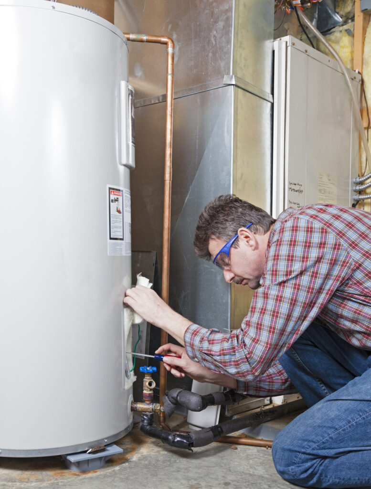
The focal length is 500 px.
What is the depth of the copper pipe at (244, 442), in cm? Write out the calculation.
Edge pixels: (219, 438), (272, 444)
Real span: about 19.2 cm
Span in the image = sqrt((272 - 219)^2 + (444 - 438)^2) = 53 px
Distance from the camera = focal length * real span / span in the image = 500 * 19.2 / 53 = 181.1 cm
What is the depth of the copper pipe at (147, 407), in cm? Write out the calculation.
Edge pixels: (131, 406), (161, 408)
Real span: about 10.6 cm
Span in the image = sqrt((161 - 131)^2 + (408 - 406)^2) = 30 px
Distance from the camera = focal length * real span / span in the image = 500 * 10.6 / 30 = 176.7 cm
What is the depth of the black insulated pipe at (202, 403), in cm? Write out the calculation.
Edge pixels: (164, 411), (244, 396)
Real span: about 28.8 cm
Span in the image = sqrt((244 - 164)^2 + (411 - 396)^2) = 81 px
Distance from the camera = focal length * real span / span in the image = 500 * 28.8 / 81 = 177.8 cm
